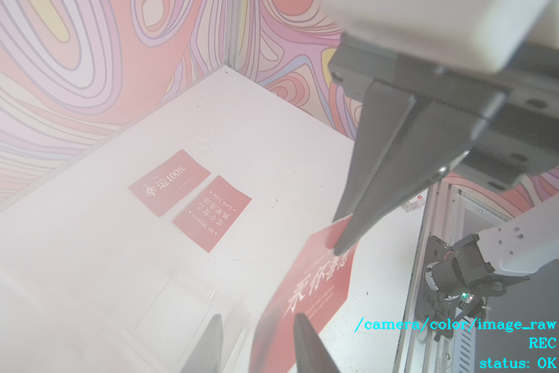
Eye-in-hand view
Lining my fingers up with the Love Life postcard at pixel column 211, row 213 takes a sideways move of 9.9 cm left.
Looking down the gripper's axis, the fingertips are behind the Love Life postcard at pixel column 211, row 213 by 34.7 cm.
